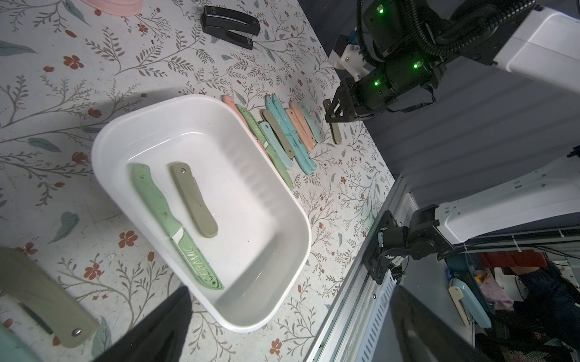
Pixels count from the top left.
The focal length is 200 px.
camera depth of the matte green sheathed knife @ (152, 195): 0.24 m
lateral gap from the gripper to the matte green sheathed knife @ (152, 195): Left by 0.16 m
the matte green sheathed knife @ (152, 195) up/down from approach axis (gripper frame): Down by 0.03 m
